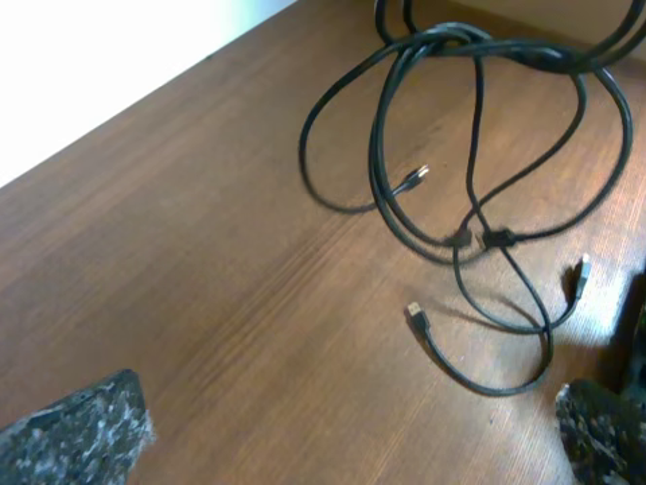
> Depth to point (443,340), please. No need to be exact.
0.44m
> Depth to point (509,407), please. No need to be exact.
0.40m
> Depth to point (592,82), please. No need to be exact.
0.70m
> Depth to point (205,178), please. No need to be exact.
0.60m
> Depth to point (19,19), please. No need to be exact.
0.54m
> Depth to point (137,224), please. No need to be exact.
0.56m
